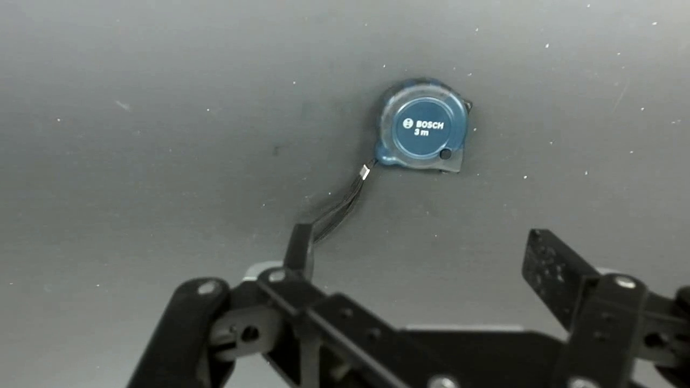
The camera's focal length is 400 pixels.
- Verify: the spot at pixel 128,229 has smaller depth from the camera than the tape seen at 423,126. Yes or no?
- No
- What depth would a depth sensor at the camera report for the spot at pixel 513,21?
- About 26.9 cm
- what depth is the spot at pixel 212,338 at
- About 9.5 cm
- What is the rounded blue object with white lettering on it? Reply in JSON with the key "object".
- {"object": "tape measure"}
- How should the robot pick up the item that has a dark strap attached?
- Grip it firmly across the sides of its case, keeping the loose strap clear of the fingers.
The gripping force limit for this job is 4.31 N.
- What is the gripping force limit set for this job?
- 4.31 N
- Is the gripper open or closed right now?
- It is open.
